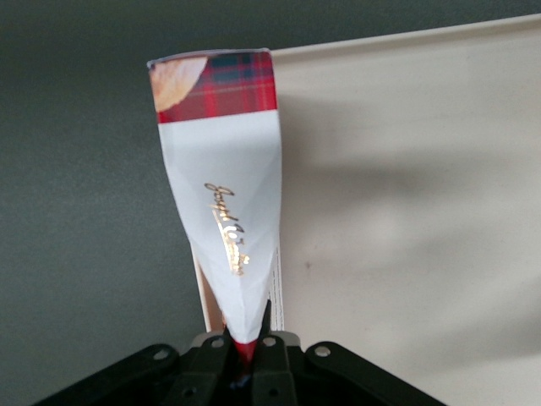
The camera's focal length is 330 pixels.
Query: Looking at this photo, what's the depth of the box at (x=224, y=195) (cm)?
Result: 10.6cm
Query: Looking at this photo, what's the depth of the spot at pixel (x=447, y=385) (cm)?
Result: 22.7cm
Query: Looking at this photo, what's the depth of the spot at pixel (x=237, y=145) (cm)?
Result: 10.5cm
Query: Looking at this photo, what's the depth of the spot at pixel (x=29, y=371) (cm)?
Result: 21.9cm
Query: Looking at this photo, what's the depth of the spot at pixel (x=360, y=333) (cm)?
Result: 21.9cm
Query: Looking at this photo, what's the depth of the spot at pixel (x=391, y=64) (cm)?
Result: 19.8cm
